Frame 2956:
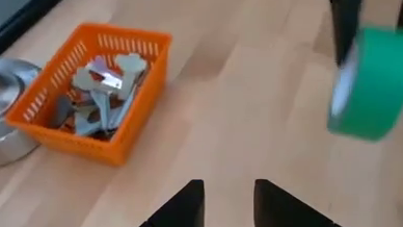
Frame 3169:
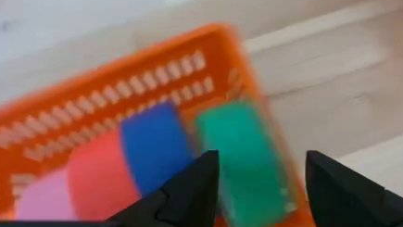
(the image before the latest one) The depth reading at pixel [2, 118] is 0.33 m.
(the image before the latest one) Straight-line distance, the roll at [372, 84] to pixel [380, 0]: 0.40 m.
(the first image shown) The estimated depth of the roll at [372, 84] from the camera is 0.17 m.
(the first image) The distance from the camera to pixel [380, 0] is 0.50 m.
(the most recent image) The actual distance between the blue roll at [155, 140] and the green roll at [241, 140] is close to 0.04 m.
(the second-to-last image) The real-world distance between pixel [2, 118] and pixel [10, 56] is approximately 0.16 m.
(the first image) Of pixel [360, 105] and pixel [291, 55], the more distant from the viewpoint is pixel [291, 55].
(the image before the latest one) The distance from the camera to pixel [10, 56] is 0.45 m.
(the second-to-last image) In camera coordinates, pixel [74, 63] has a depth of 0.38 m.
